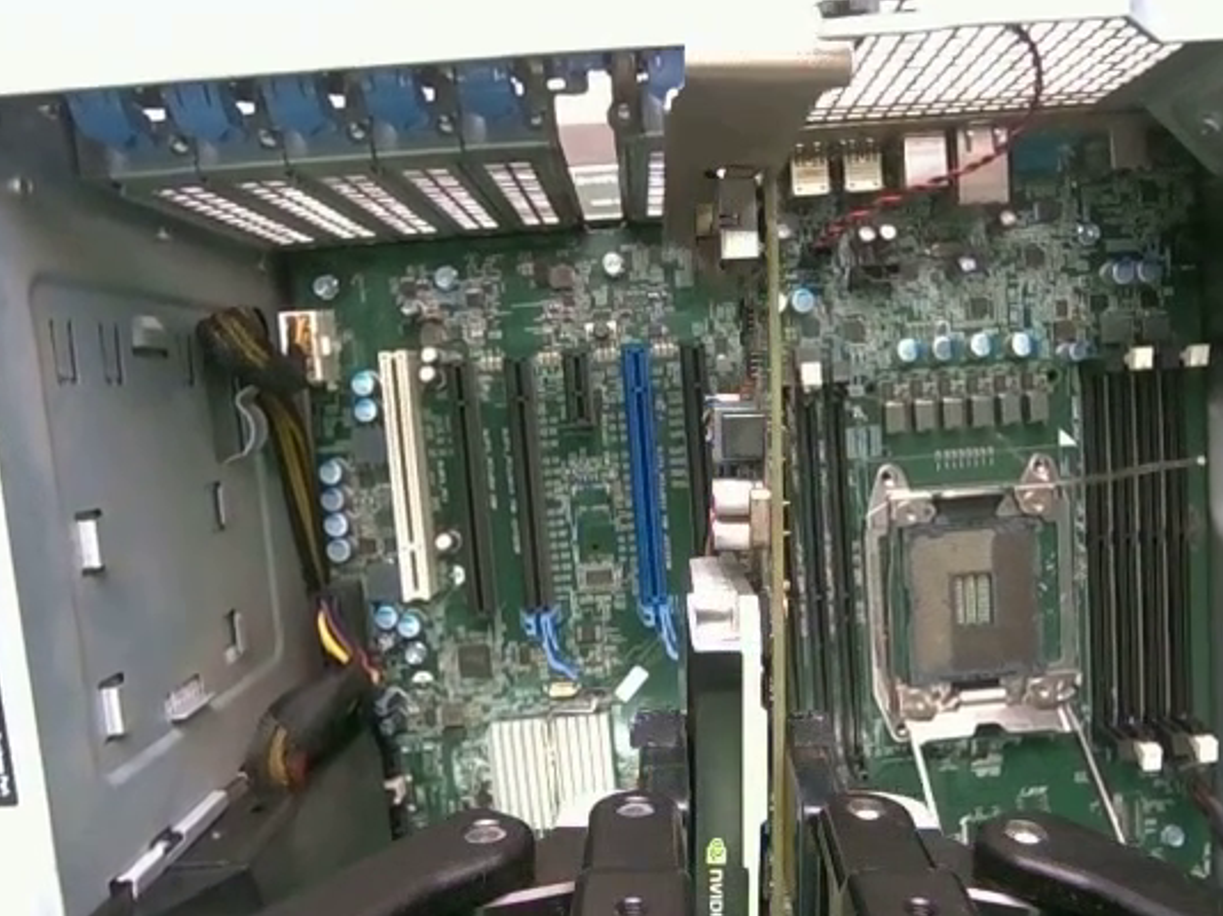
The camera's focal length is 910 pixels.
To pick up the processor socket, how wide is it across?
3.0 inches
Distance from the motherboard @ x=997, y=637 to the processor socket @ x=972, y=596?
0.7 inches
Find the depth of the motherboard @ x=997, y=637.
13.0 inches
